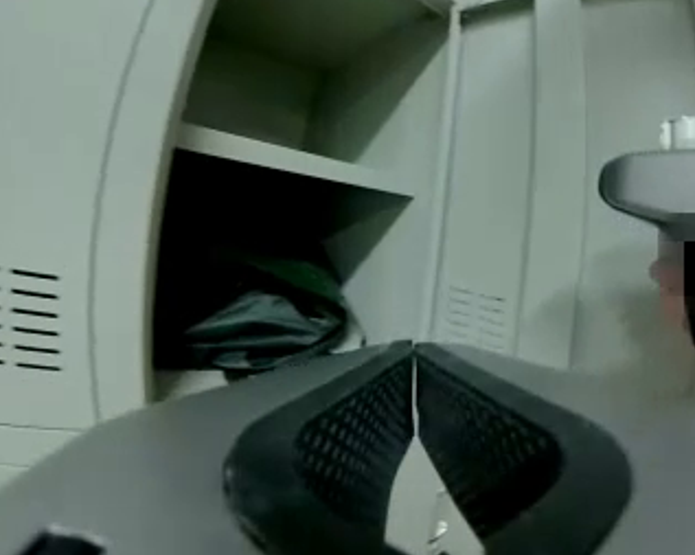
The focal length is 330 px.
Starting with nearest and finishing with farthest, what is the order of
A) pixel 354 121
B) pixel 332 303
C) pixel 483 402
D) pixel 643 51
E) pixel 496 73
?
pixel 483 402 < pixel 643 51 < pixel 496 73 < pixel 332 303 < pixel 354 121

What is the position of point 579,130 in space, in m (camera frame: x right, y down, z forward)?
(0.195, -0.114, 0.214)

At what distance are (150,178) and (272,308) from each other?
179 mm

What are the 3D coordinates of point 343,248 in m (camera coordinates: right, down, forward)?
(-0.007, -0.040, 0.486)

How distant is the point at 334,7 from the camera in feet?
1.130

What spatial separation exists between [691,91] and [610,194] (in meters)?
0.188

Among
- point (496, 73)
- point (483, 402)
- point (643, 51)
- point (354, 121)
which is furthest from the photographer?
point (354, 121)

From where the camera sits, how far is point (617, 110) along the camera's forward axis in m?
0.192

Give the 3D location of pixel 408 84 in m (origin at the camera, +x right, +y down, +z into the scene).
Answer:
(0.073, -0.244, 0.366)

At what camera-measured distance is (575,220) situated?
9.11 inches

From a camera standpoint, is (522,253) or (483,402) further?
(522,253)

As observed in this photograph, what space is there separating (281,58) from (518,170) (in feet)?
1.680

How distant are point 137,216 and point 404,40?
1.279 ft

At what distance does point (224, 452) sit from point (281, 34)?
572 millimetres

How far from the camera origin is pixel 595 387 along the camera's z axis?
7.3 cm

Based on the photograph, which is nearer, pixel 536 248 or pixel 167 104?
pixel 167 104

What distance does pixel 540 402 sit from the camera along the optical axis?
72 mm

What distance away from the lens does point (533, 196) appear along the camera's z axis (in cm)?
25.6

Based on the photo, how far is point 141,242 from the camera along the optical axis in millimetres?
191

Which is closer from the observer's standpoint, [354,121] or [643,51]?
[643,51]

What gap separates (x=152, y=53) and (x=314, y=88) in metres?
0.501

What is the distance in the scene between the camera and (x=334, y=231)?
50.3 centimetres

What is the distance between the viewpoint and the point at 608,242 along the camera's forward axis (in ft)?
0.717
